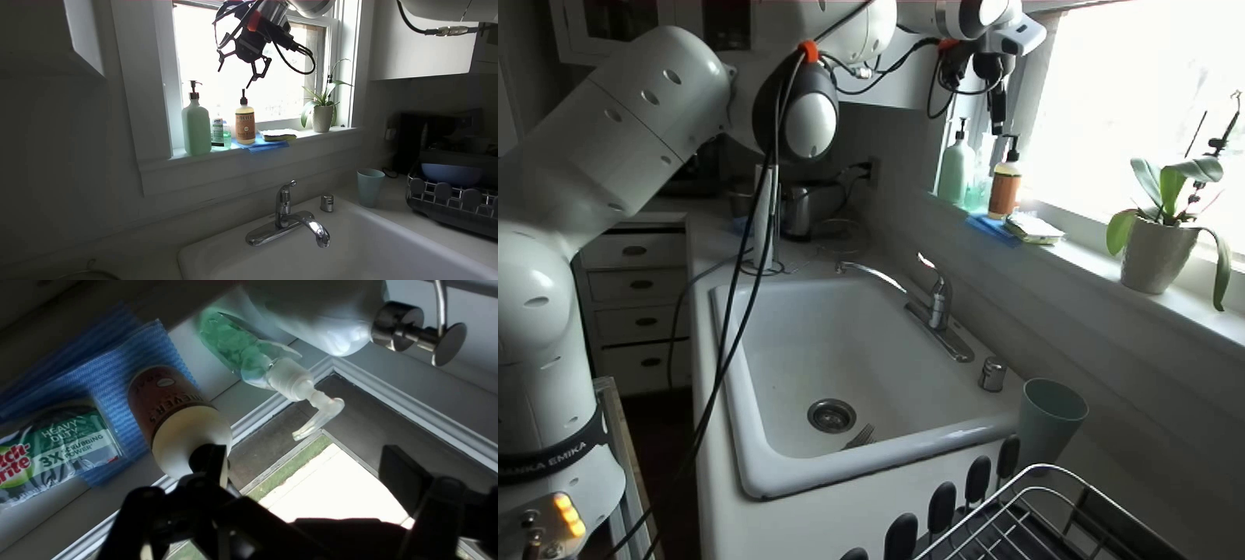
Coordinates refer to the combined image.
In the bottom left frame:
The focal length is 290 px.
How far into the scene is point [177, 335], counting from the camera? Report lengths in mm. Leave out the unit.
294
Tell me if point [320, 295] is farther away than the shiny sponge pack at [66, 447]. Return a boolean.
False
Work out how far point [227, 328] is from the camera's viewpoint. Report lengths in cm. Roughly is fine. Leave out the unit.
26
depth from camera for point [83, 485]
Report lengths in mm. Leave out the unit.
330
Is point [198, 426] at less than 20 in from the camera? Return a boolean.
True
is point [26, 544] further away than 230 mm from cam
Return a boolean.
True
